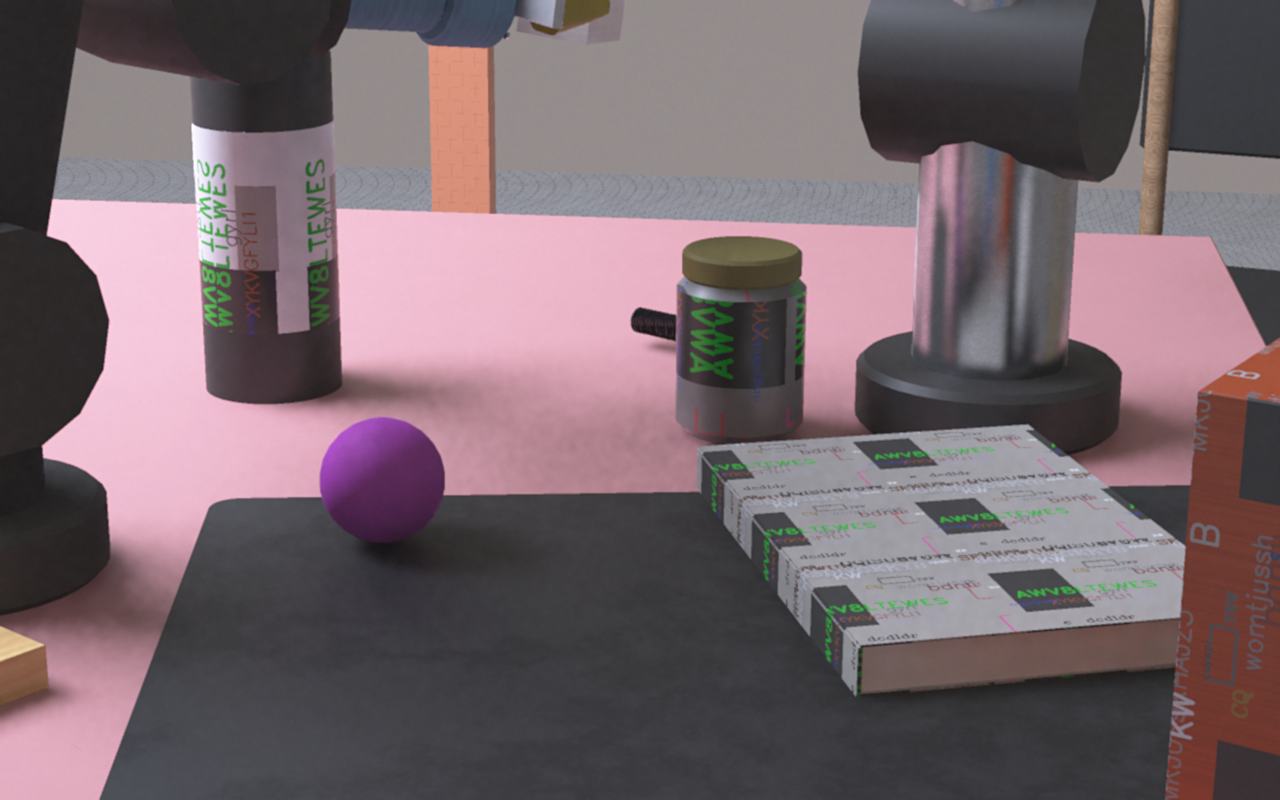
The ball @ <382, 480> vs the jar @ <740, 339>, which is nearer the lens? ball
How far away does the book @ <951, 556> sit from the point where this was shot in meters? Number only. 0.955
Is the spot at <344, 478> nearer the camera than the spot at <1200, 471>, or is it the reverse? spot at <1200, 471>
